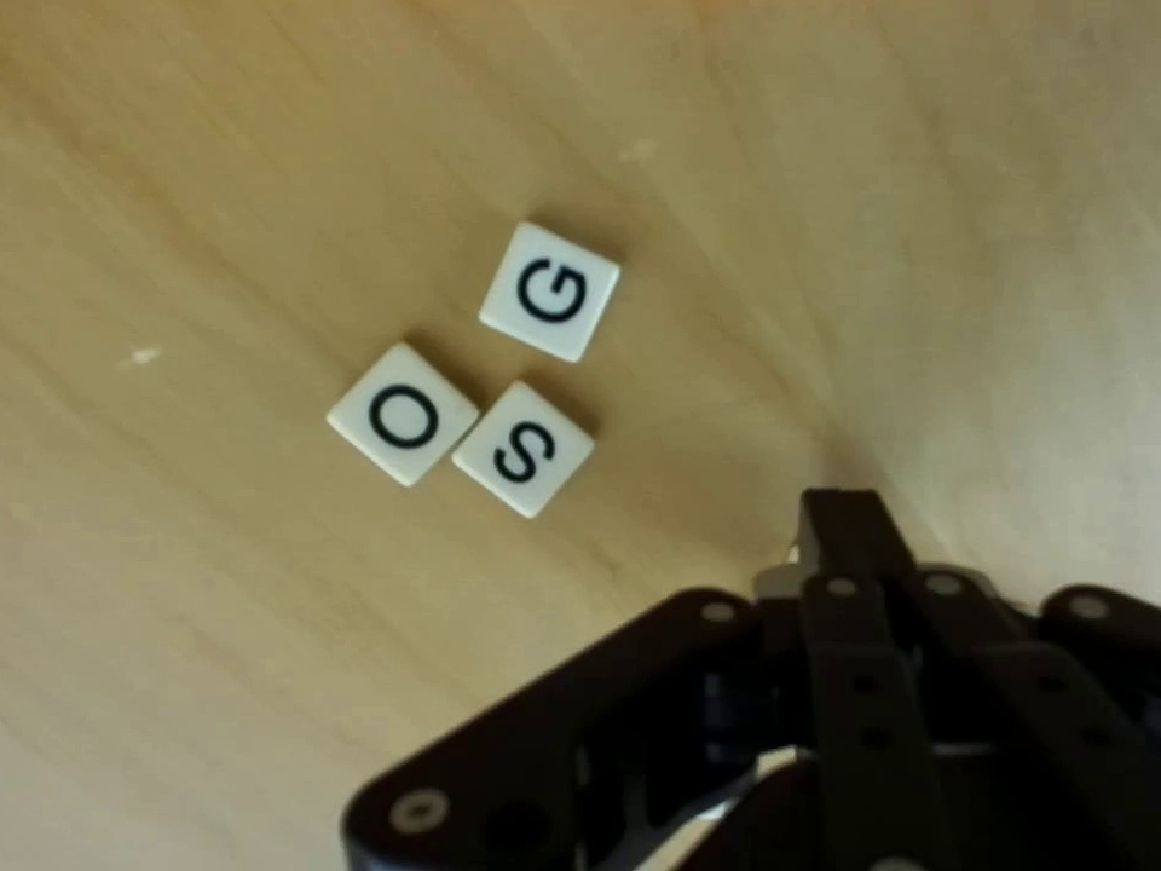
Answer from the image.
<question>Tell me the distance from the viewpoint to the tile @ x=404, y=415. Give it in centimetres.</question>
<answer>approx. 15.1cm</answer>
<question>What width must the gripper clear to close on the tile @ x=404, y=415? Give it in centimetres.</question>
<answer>approx. 1.9cm</answer>
